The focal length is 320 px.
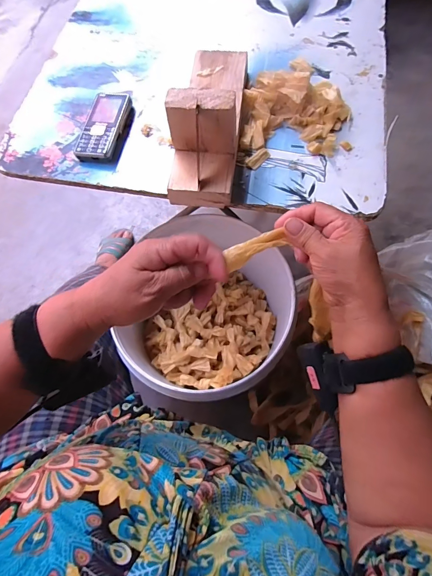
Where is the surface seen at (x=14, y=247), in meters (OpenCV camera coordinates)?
(-0.614, -0.126, 0.997)

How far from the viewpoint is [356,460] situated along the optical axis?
29.8 centimetres

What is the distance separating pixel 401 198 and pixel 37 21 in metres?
1.785

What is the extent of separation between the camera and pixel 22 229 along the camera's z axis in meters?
1.021

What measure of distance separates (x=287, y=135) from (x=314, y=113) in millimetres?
49

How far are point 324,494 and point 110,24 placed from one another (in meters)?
0.818

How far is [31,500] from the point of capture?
238 millimetres

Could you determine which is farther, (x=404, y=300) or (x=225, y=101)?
(x=404, y=300)

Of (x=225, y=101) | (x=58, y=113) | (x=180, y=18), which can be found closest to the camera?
(x=225, y=101)

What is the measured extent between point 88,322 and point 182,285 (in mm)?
82

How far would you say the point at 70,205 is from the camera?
1047 mm

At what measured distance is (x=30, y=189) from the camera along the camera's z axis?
1076 millimetres

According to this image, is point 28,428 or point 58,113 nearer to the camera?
point 28,428

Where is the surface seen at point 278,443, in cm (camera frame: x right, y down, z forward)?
(8.1, 20.0, 43.4)

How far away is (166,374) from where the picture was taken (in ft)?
2.011

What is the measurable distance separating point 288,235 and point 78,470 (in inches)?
10.47

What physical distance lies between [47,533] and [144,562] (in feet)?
0.208

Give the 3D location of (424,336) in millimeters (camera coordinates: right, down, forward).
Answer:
(424, 96, 658)

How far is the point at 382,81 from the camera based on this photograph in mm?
483

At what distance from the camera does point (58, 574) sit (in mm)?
189

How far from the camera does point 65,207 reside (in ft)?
3.430

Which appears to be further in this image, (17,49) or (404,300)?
(17,49)

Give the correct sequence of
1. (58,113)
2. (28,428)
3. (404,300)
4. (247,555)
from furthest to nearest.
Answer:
(404,300), (58,113), (28,428), (247,555)
